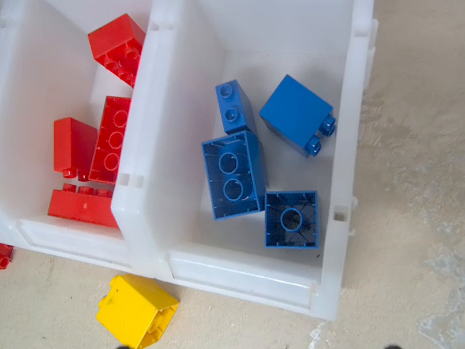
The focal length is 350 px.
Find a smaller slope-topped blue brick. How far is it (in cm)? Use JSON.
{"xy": [296, 113], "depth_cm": 22.9}
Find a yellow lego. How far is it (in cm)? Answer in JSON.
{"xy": [138, 307], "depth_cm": 23.5}
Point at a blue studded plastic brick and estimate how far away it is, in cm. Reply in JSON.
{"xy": [289, 208], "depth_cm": 21.3}
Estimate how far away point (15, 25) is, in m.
0.242
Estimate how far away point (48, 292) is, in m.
0.291
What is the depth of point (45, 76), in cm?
26.3
